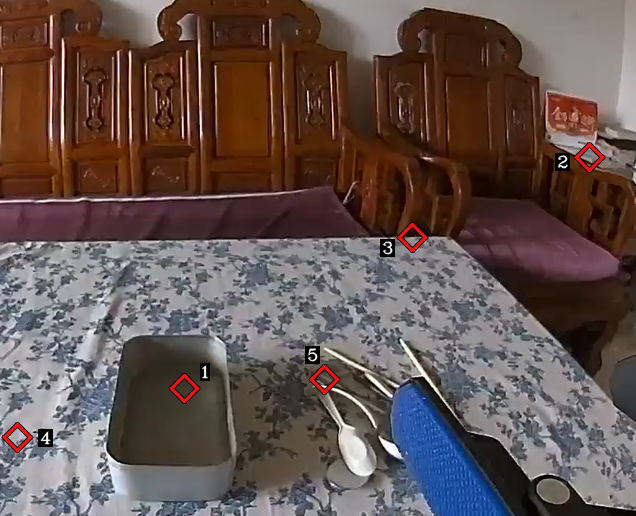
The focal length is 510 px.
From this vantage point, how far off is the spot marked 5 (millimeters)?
638 millimeters.
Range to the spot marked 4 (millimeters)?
456 millimeters.
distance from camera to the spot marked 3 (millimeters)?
1196 millimeters.
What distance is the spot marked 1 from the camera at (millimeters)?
580 millimeters.
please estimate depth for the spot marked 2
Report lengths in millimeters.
1706 millimeters.
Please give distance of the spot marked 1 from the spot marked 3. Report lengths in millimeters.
755 millimeters.
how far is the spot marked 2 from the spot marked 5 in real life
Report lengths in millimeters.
1579 millimeters.
